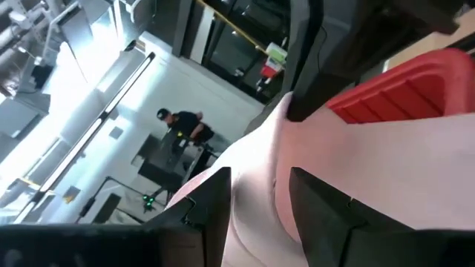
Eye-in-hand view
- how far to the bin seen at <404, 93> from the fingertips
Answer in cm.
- about 27.6 centimeters
